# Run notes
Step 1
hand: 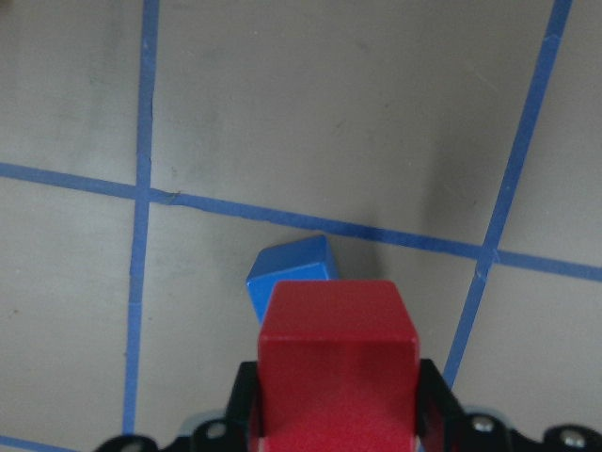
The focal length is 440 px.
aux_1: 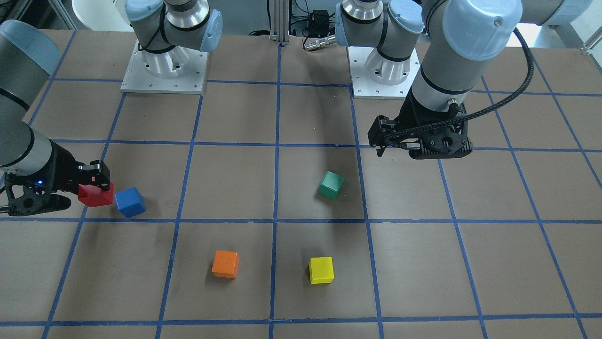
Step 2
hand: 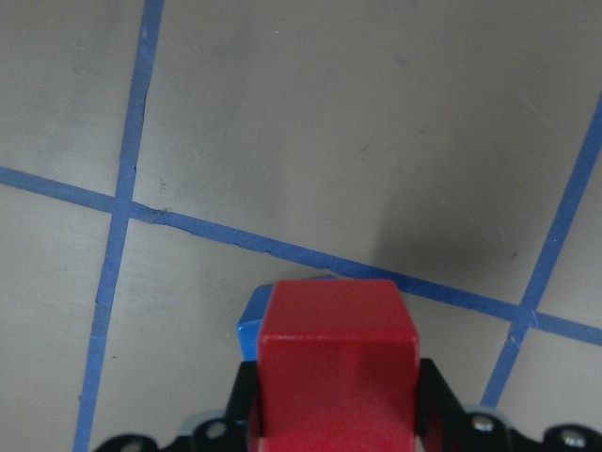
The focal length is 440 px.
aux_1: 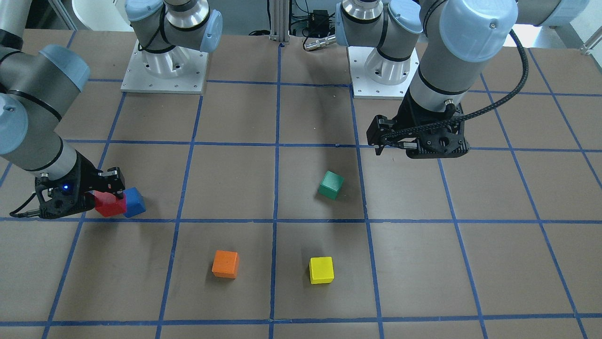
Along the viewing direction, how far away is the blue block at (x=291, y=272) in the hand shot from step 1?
25.5 cm
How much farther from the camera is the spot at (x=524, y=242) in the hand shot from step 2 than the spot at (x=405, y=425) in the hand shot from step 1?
10.6 cm
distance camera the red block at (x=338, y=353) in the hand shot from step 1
13.1 cm
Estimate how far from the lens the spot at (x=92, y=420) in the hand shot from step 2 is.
28.2 cm
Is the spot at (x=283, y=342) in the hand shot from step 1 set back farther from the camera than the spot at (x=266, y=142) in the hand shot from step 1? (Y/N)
N
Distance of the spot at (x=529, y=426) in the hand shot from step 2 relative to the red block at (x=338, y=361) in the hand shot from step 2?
20.0 cm
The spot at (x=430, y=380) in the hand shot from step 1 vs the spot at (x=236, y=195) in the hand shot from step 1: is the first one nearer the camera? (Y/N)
Y
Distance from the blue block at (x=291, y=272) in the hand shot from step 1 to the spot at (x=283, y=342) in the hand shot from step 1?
12.4 cm
